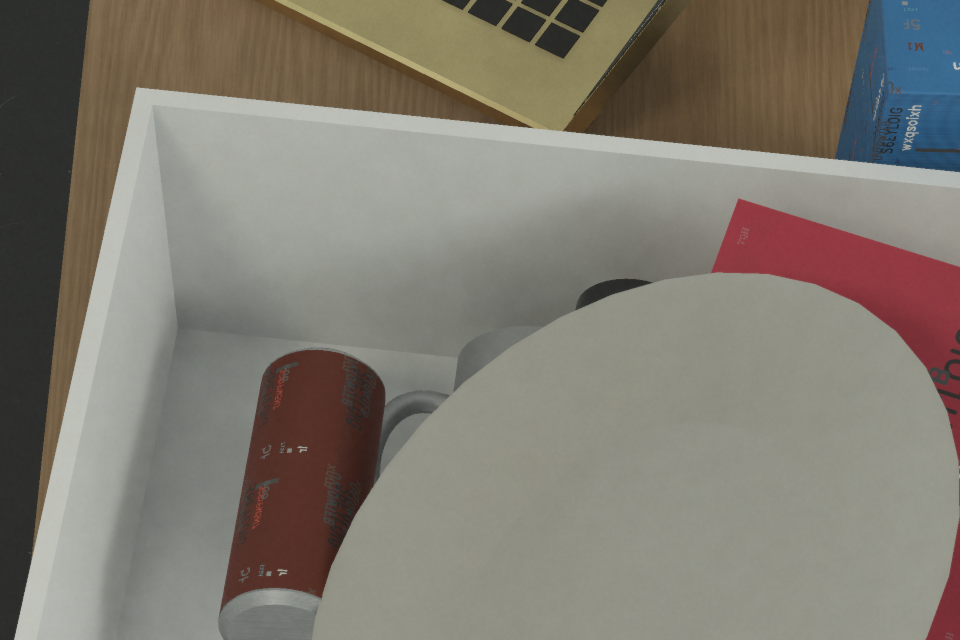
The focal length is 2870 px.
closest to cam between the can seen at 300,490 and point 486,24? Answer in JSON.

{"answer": "can seen at 300,490"}

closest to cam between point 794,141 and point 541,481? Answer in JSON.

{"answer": "point 541,481"}

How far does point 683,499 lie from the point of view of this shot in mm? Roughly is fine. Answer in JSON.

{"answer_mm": 1075}

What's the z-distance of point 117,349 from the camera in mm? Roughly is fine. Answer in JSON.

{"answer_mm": 1147}

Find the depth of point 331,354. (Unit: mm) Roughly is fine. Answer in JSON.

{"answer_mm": 1194}

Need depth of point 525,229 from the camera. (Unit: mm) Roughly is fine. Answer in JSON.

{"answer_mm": 1214}

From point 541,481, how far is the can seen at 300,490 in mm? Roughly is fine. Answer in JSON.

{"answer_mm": 99}

